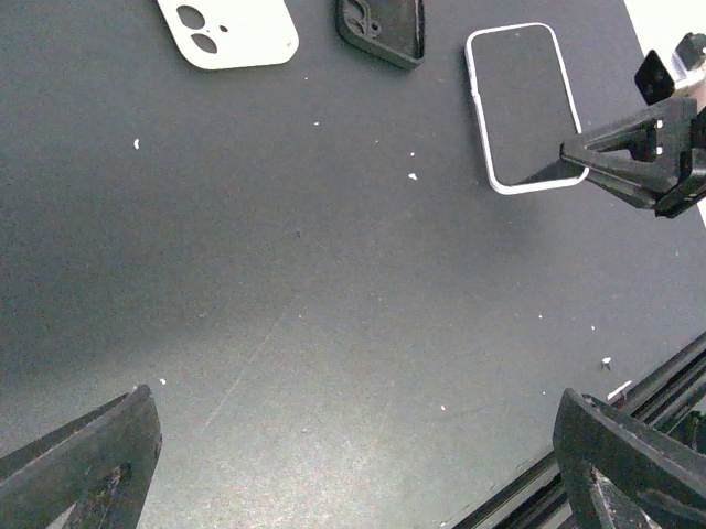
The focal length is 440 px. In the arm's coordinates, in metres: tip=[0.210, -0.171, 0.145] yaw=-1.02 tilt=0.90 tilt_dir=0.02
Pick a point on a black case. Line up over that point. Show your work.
Black case: pixel (386, 28)
Spot straight below the gripper: (204, 405)
Gap right in the picture ≈ 0.101 m
Gap up in the picture ≈ 0.272 m
Picture right, in the arm's axes = (cos(yaw), sin(yaw)) = (cos(-1.02), sin(-1.02)) = (0.523, -0.852)
Picture up, in the arm's axes = (-sin(yaw), cos(yaw)) = (0.852, 0.523)
Move = gap right × picture right + gap up × picture up = 0.101 × (0.523, -0.852) + 0.272 × (0.852, 0.523) = (0.285, 0.056) m
New position = tip + move = (0.210, -0.171) + (0.285, 0.056) = (0.495, -0.115) m
Distance to move = √(0.285² + 0.056²) = 0.290 m
Lined up before moving (within 0.02 m)? 0.290 ≥ 0.02, so no
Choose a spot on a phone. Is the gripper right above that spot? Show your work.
Phone: pixel (521, 90)
Spot straight below the gripper: (204, 405)
Gap right in the picture ≈ 0.216 m
Gap up in the picture ≈ 0.247 m
Picture right, in the arm's axes = (cos(yaw), sin(yaw)) = (cos(-1.02), sin(-1.02)) = (0.523, -0.852)
Picture up, in the arm's axes = (-sin(yaw), cos(yaw)) = (0.852, 0.523)
Move = gap right × picture right + gap up × picture up = 0.216 × (0.523, -0.852) + 0.247 × (0.852, 0.523) = (0.323, -0.055) m
New position = tip + move = (0.210, -0.171) + (0.323, -0.055) = (0.533, -0.226) m
Distance to move = √(0.323² + (-0.055)²) = 0.328 m
Lined up (within 0.02 m)? 0.328 ≥ 0.02, so no
